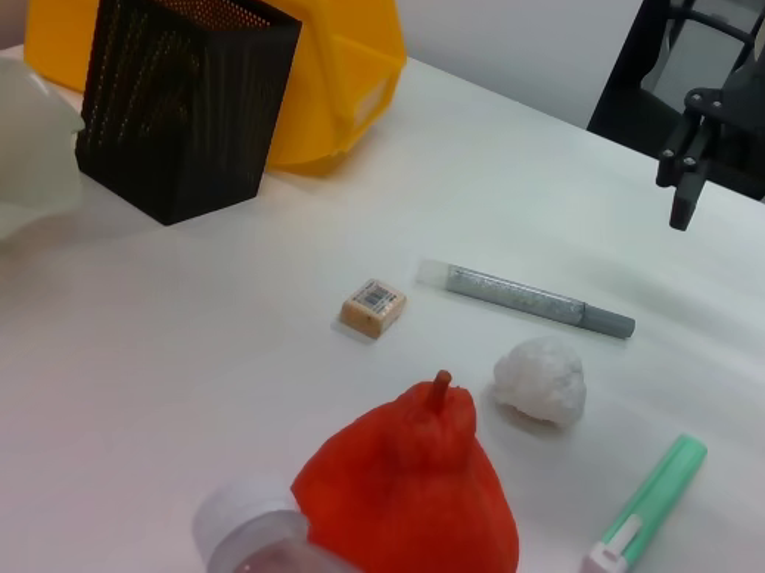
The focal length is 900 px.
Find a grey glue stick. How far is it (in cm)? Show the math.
Position in the image: (526, 299)
Opposite edges: (419, 269), (634, 329)
Span in the image = √((634 − 419)² + (329 − 269)²) = 223 px
Physical span ≈ 12.8 cm
Depth = focal length × physical span / span in the image = 900 × 12.8 / 223 = 51.7 cm
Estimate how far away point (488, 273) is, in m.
0.542
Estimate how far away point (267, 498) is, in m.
0.294
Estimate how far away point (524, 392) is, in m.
0.412
